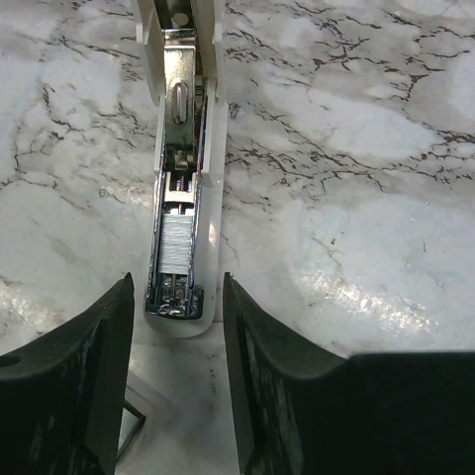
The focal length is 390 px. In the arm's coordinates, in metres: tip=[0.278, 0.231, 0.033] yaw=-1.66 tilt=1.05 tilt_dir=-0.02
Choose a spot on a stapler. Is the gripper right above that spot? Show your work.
Stapler: pixel (178, 32)
Where the gripper would land: (177, 290)
Offset right in the image ~ 0.008 m
Offset up in the image ~ 0.082 m
Image right, in the arm's axes = (cos(yaw), sin(yaw)) = (cos(-1.66), sin(-1.66)) = (-0.089, -0.996)
Image up, in the arm's axes = (-sin(yaw), cos(yaw)) = (0.996, -0.089)
Move = offset right * image right + offset up * image up = 0.008 * (-0.089, -0.996) + 0.082 * (0.996, -0.089) = (0.081, -0.015) m
New position = tip + move = (0.278, 0.231) + (0.081, -0.015) = (0.359, 0.216) m
Length of the move = sqrt(0.081**2 + (-0.015)**2) = 0.082 m
Lined up (within 0.02 m)? 0.082 >= 0.02, so no
